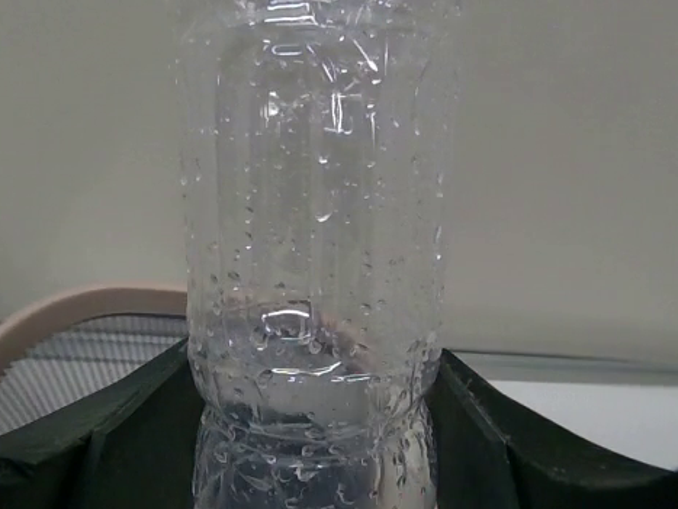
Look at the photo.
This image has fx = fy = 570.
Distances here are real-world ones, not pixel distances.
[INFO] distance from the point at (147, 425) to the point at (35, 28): 19.0 inches.
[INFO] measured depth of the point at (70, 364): 15.2 inches.
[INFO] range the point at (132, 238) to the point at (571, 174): 18.1 inches.
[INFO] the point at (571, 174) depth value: 21.7 inches.
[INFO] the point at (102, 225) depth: 24.4 inches.
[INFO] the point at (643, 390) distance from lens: 28.5 inches.
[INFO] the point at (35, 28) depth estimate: 18.8 inches.
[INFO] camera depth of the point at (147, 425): 4.0 inches.
